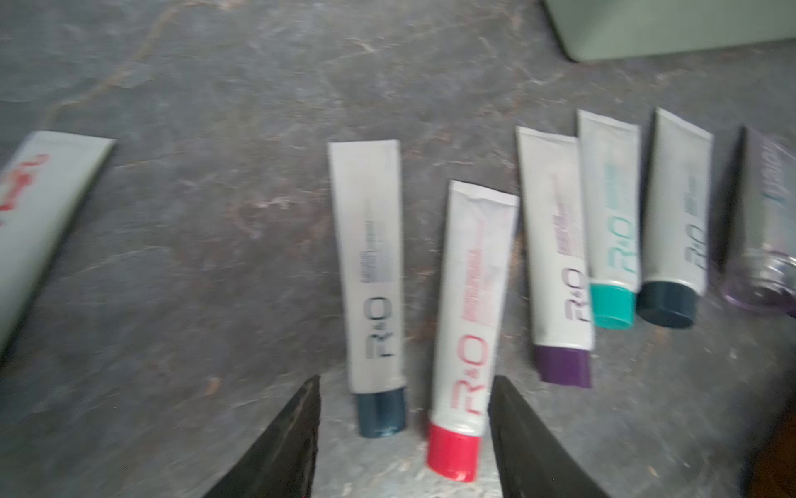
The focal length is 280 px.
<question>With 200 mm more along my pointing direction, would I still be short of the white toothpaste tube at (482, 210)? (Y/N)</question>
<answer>N</answer>
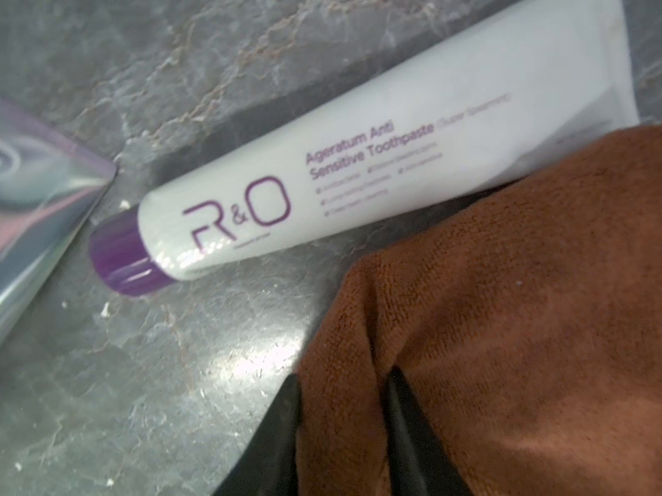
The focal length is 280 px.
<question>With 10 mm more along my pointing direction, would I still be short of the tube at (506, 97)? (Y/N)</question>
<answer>Y</answer>
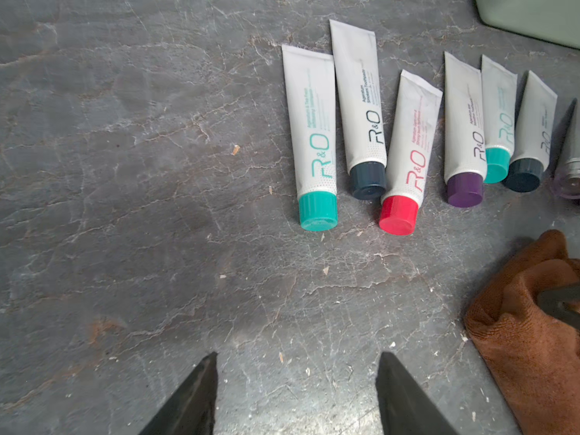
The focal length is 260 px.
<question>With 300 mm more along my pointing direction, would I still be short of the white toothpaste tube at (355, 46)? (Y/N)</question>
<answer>N</answer>
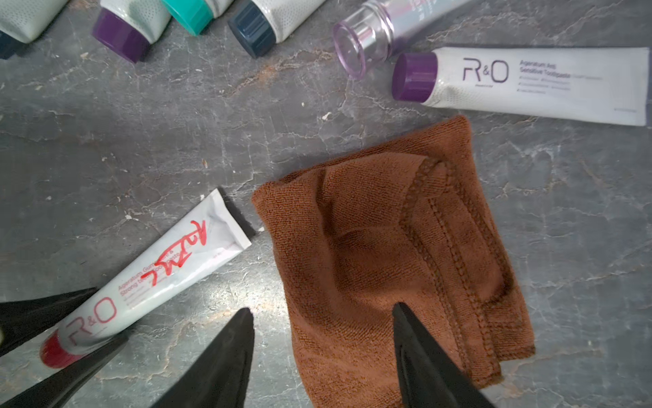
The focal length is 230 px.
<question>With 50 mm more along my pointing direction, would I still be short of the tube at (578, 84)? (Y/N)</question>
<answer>Y</answer>
